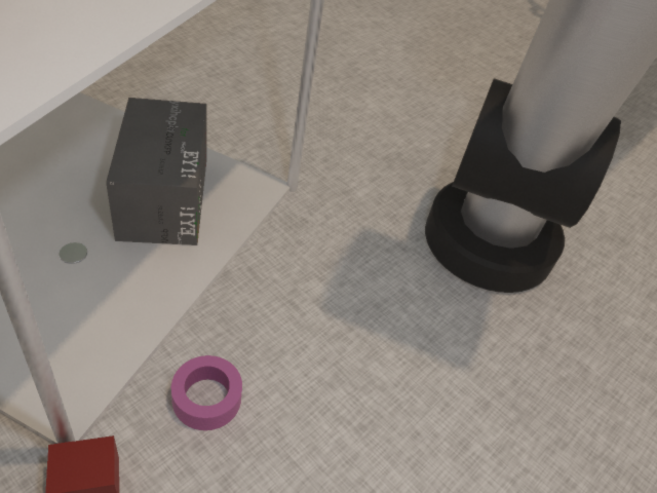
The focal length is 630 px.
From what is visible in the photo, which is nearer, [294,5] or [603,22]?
[603,22]

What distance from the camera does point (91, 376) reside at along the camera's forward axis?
452mm

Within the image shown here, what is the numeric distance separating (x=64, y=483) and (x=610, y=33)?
0.410 metres

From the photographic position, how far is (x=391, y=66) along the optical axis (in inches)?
32.14

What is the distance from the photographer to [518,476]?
45.5 cm

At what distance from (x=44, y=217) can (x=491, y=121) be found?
0.388 metres

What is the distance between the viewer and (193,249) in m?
0.549

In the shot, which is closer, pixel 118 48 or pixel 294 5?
pixel 118 48

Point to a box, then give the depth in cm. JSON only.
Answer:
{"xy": [158, 172], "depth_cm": 50.7}

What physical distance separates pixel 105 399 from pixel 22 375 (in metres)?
0.063

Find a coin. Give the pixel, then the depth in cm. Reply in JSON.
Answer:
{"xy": [73, 253], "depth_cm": 52.4}

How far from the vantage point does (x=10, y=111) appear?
9.93 inches

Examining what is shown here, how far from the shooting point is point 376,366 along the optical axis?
50.1cm

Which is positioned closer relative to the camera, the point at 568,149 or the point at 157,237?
the point at 568,149

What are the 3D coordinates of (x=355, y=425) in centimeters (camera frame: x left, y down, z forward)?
(-2.0, 13.2, 46.3)

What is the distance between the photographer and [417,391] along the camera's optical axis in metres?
0.490

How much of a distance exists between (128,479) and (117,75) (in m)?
0.479

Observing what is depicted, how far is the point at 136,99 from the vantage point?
1.865 ft

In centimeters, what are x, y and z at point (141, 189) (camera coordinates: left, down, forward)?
(15.0, -4.6, 49.9)
